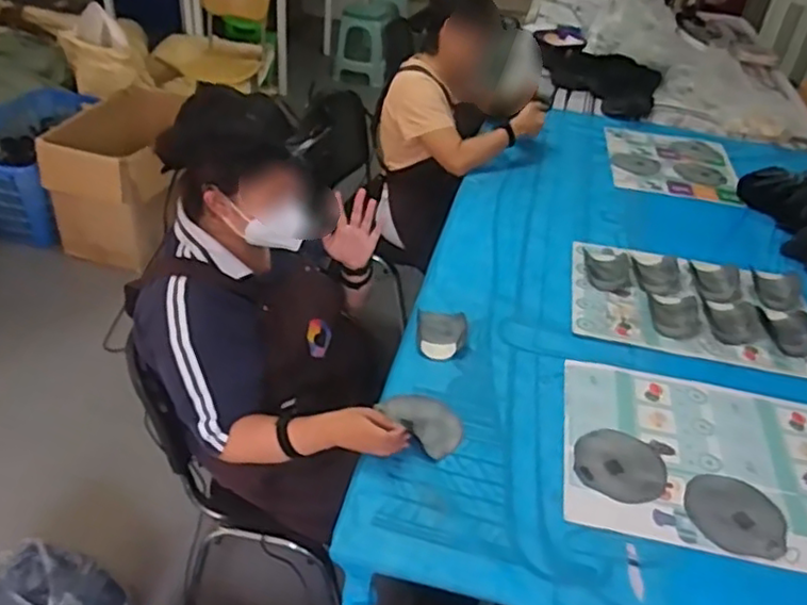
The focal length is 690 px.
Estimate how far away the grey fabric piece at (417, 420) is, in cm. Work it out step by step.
Edge pixels: (392, 397), (452, 452)
Physical size ≈ 14.0 cm
Size in pixels = √((452 - 392)² + (452 - 397)²) = 81 px
Distance from the camera = focal length · physical size / size in pixels = 690 · 14.0 / 81 = 119.3 cm
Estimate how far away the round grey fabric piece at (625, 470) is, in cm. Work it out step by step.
Edge pixels: (574, 443), (665, 489)
Physical size ≈ 16.9 cm
Size in pixels = √((665 - 574)² + (489 - 443)²) = 102 px
Distance from the camera = focal length · physical size / size in pixels = 690 · 16.9 / 102 = 114.3 cm
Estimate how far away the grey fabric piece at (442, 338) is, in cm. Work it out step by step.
Edge pixels: (417, 335), (467, 335)
Physical size ≈ 10.0 cm
Size in pixels = 467 - 417 = 50 px
Distance from the camera = focal length · physical size / size in pixels = 690 · 10.0 / 50 = 138.0 cm
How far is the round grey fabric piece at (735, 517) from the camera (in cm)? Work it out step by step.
Edge pixels: (683, 499), (786, 533)
Physical size ≈ 17.2 cm
Size in pixels = √((786 - 683)² + (533 - 499)²) = 108 px
Distance from the camera = focal length · physical size / size in pixels = 690 · 17.2 / 108 = 109.9 cm
